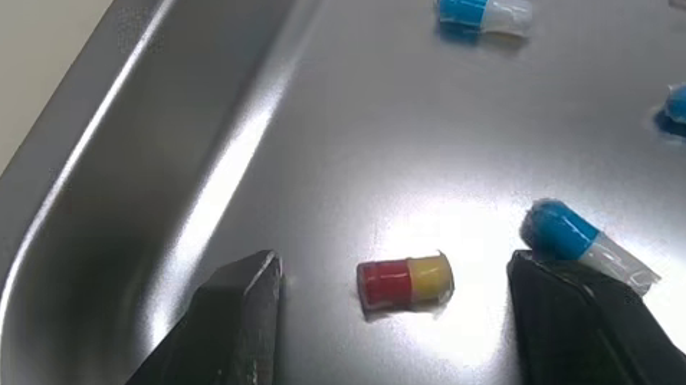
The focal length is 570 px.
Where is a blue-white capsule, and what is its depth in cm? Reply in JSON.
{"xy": [554, 229], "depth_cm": 10.2}
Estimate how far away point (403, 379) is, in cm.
9.8
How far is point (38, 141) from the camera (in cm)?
9.6
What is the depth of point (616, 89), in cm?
11.7
